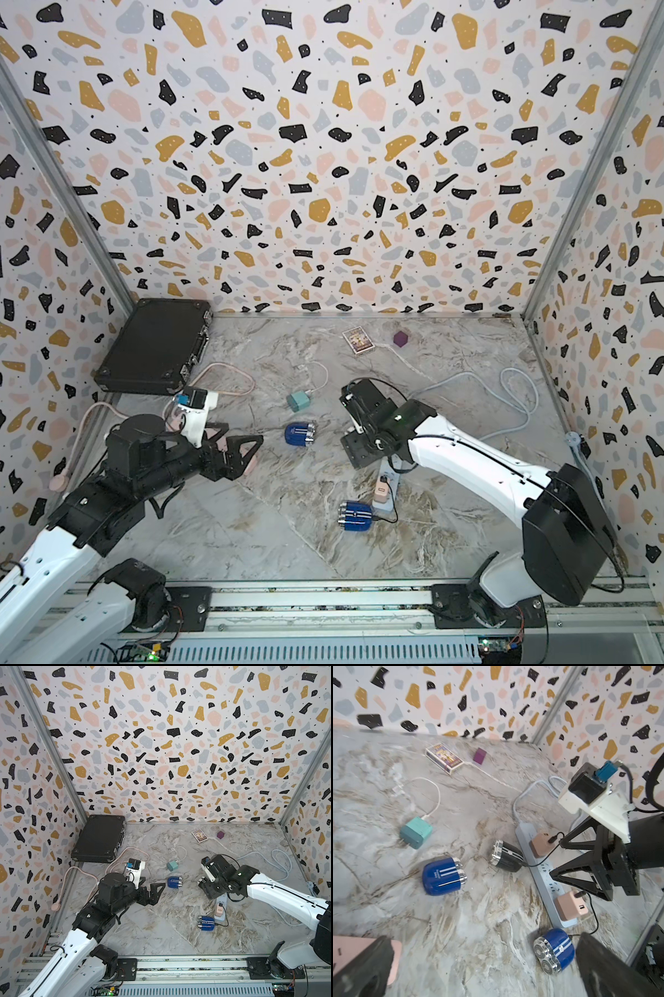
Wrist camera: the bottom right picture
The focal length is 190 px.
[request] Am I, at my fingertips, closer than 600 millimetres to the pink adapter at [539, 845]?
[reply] Yes
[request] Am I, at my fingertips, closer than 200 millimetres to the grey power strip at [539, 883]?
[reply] No
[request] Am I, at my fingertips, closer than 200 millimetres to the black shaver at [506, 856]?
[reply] No
